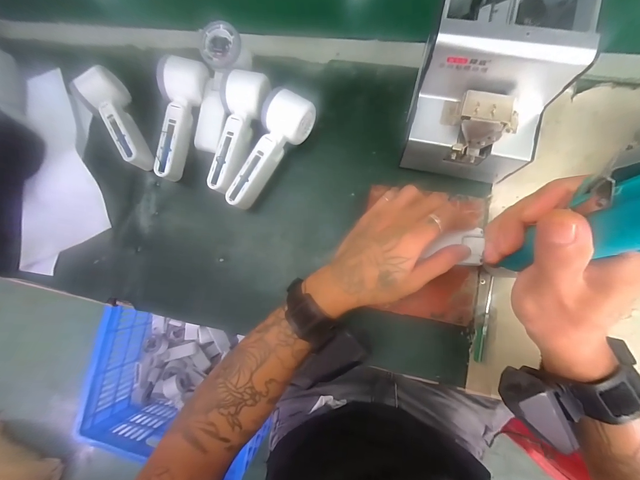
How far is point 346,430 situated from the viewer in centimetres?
39.6

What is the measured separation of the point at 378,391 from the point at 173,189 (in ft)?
1.482

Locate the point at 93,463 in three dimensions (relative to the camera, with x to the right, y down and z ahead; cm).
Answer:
(-85.1, 83.9, 104.3)

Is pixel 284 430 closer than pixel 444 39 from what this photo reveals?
No

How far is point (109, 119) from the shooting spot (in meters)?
0.380

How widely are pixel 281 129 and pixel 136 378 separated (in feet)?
2.768

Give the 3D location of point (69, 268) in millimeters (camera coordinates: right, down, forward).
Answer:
(-358, 41, 397)

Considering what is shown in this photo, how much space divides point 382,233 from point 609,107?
1.136 feet

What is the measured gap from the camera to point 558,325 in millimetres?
186

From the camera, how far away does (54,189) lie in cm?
42.7

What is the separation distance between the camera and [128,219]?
0.407 m

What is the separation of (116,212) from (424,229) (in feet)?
1.405

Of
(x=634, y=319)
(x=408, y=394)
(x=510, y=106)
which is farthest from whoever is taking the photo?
(x=408, y=394)

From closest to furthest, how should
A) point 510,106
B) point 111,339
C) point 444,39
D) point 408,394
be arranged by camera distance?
point 444,39 < point 510,106 < point 408,394 < point 111,339

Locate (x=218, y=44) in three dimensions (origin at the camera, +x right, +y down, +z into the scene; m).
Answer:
(-0.136, -0.262, 0.373)

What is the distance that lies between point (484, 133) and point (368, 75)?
189 mm

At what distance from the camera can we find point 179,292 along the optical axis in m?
0.388

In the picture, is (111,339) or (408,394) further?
(111,339)

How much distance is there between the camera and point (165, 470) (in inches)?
9.94

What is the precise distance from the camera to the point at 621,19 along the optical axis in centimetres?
141.5

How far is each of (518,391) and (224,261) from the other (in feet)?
1.131

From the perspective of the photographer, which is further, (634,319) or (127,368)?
(127,368)

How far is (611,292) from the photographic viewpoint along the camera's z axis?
0.161 metres
